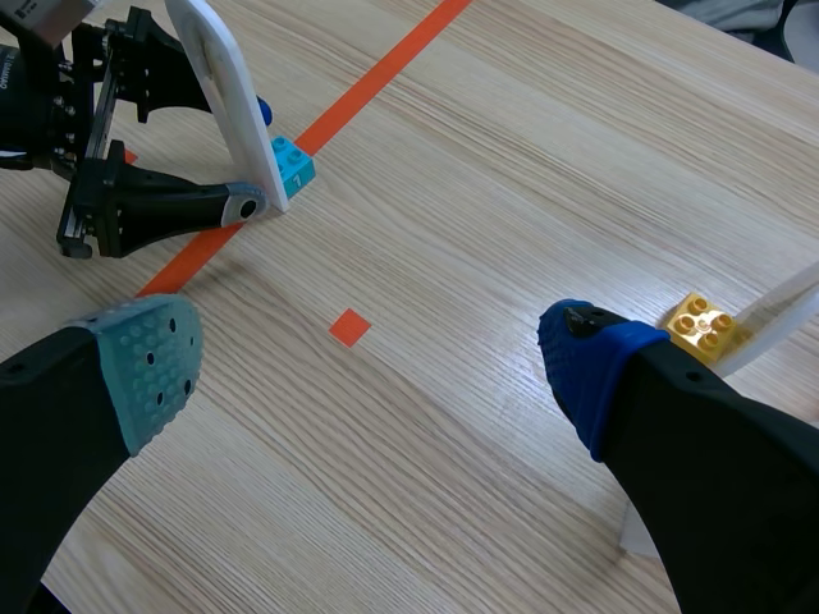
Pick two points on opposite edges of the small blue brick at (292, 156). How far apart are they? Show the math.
Actual span ≈ 3.5 cm
Opposite edges: (288, 140), (302, 186)
Span in pixels = sqrt((302 - 288)^2 + (186 - 140)^2) = 48 px
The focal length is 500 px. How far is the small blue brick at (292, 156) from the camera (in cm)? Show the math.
Distance = focal length * actual span / span in pixels = 500 * 3.5 / 48 = 36.5 cm
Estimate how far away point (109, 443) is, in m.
0.094
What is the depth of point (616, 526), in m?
0.277
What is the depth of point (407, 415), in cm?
29.9
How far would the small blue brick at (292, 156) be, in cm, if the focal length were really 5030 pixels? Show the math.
Distance = focal length * actual span / span in pixels = 5030 * 3.5 / 48 = 366.8 cm
